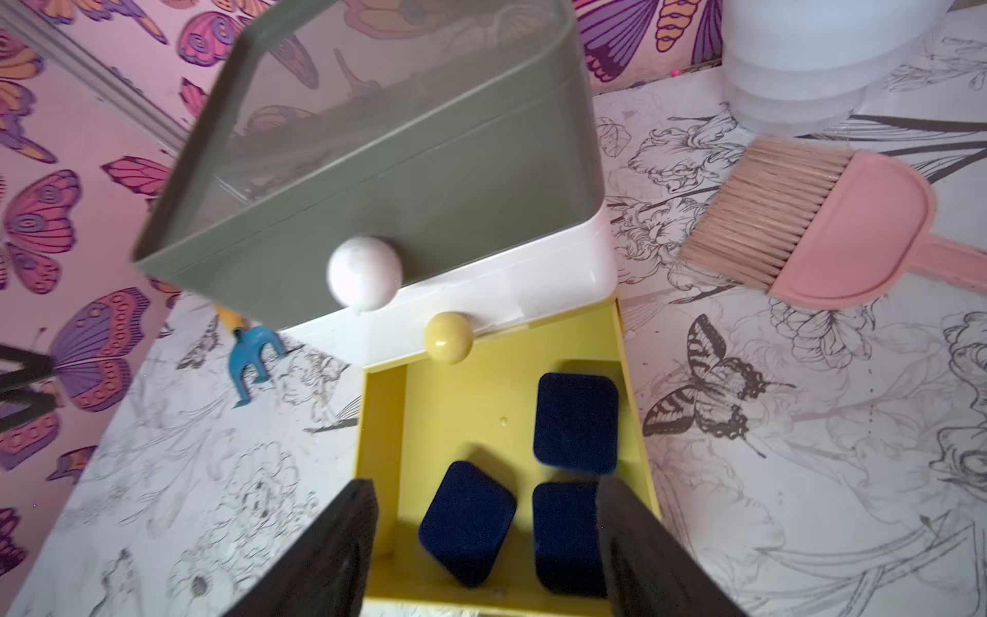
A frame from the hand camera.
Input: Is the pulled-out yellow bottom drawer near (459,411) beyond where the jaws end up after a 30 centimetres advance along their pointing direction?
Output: Nope
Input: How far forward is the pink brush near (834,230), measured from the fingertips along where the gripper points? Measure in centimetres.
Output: ~16.8 centimetres
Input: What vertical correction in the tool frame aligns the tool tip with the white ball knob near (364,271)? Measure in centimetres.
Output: 3.8 centimetres up
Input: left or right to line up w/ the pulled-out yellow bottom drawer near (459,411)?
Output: Left
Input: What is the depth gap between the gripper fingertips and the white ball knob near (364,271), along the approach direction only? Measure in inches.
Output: ~2.4 inches
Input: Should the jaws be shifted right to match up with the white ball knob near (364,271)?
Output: Nope
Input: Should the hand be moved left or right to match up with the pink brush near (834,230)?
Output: Right
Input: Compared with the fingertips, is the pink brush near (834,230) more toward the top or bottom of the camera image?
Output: Top
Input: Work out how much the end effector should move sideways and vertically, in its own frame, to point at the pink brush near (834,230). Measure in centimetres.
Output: 23.4 centimetres right; 2.4 centimetres up
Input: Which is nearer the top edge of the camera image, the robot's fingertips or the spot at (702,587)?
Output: The robot's fingertips
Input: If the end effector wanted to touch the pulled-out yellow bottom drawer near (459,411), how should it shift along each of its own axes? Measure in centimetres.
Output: 2.4 centimetres left; 12.2 centimetres down; 16.4 centimetres forward
